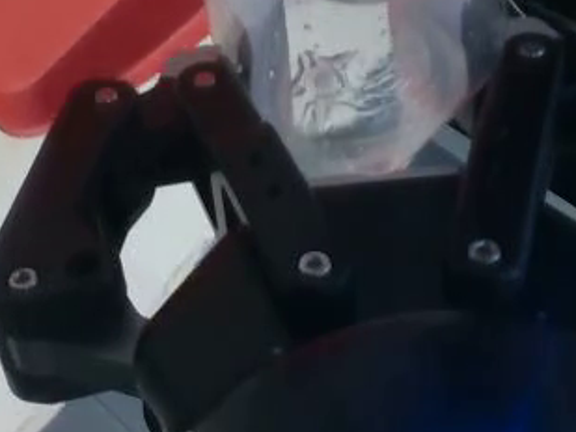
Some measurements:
The image puts the spot at pixel 41,94 at a depth of 19.5 inches.
The camera sees the spot at pixel 183,257 at a depth of 28.0 inches.
The Euclidean distance from the spot at pixel 68,226 to the spot at pixel 88,41 measures 14.4 inches.
The nearer to the camera, of the spot at pixel 68,226 and the spot at pixel 151,28, is the spot at pixel 68,226.
